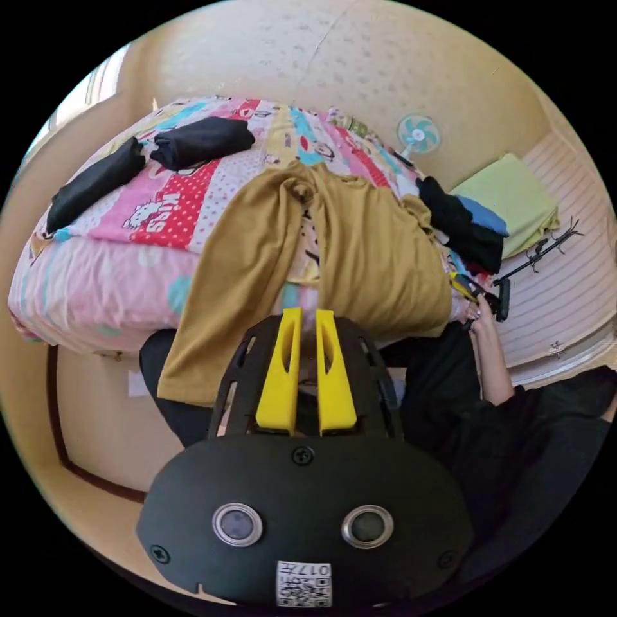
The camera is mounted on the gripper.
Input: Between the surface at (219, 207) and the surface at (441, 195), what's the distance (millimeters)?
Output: 803 millimeters.
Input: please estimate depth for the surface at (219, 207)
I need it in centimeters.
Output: 27.7 centimeters.
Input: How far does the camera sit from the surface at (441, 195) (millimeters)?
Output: 532 millimeters.
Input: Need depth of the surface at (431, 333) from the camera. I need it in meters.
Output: 0.488 meters.
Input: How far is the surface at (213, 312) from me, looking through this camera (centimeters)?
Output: 22.7 centimeters.
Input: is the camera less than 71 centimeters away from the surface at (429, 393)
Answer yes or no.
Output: Yes.
